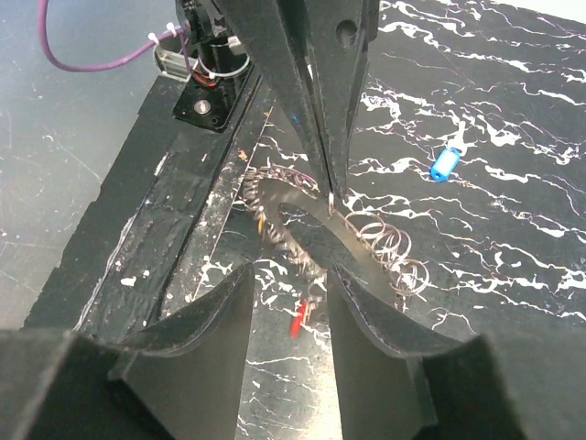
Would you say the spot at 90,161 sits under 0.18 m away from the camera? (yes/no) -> no
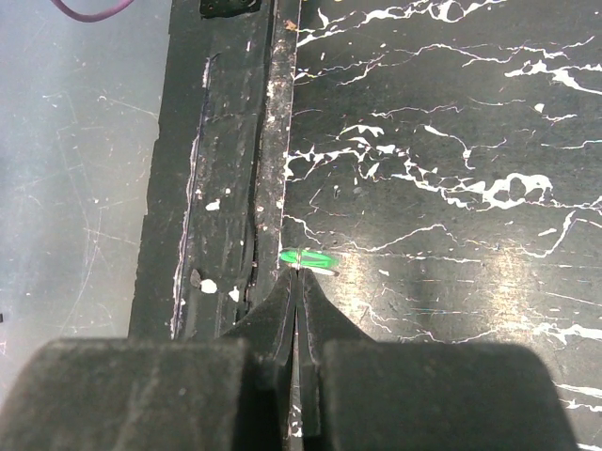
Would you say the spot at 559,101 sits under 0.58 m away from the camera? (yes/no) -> yes
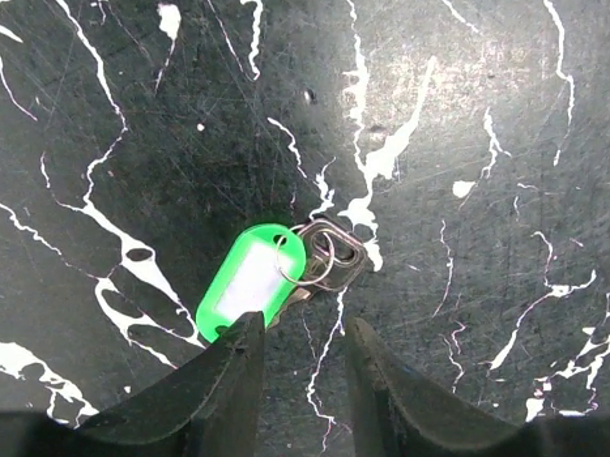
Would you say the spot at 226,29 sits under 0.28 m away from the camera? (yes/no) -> yes
